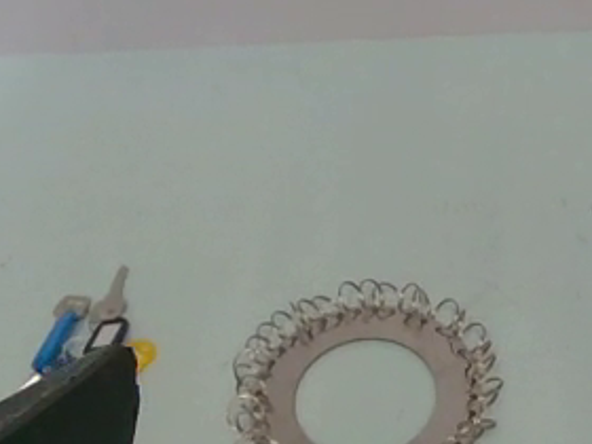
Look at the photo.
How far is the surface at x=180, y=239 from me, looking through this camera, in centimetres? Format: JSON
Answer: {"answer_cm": 62.0}
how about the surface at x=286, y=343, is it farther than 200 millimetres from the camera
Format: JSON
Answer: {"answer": true}
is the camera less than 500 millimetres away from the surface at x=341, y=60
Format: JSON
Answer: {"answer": false}
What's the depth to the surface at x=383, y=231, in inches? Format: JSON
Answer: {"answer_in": 23.1}
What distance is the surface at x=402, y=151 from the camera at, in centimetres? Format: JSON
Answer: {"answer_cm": 64.6}
